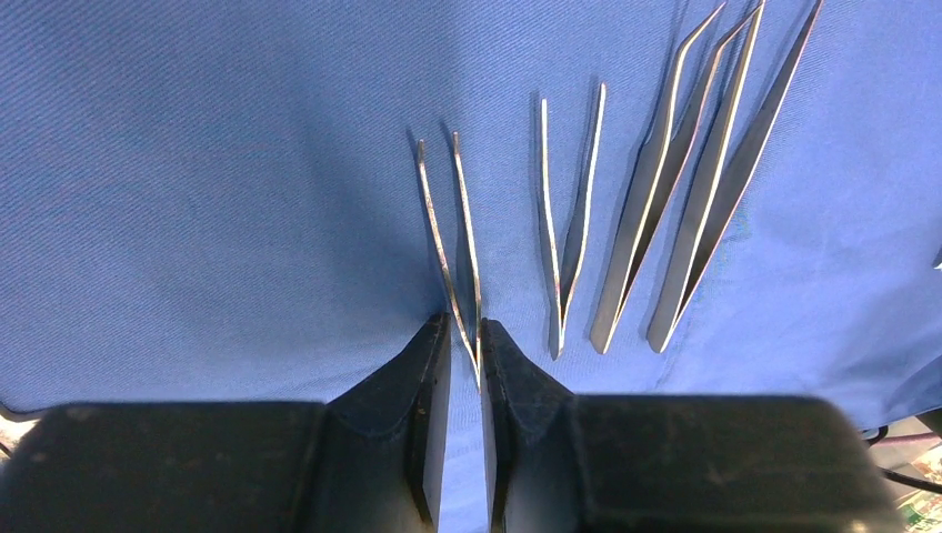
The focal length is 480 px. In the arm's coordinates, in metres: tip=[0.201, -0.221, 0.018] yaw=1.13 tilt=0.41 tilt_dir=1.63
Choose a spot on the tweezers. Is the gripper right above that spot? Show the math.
Tweezers: pixel (718, 188)
Spot straight below the gripper: (461, 325)
Offset right in the picture ≈ 0.084 m
Offset up in the picture ≈ 0.034 m
Picture right, in the arm's axes = (cos(yaw), sin(yaw)) = (cos(1.13), sin(1.13)) = (0.427, 0.904)
Picture up, in the arm's axes = (-sin(yaw), cos(yaw)) = (-0.904, 0.427)
Move = offset right × picture right + offset up × picture up = 0.084 × (0.427, 0.904) + 0.034 × (-0.904, 0.427) = (0.005, 0.090) m
New position = tip + move = (0.201, -0.221) + (0.005, 0.090) = (0.206, -0.131) m
Length of the move = √(0.005² + 0.090²) = 0.090 m
Lined up (within 0.02 m)? 0.090 ≥ 0.02, so no
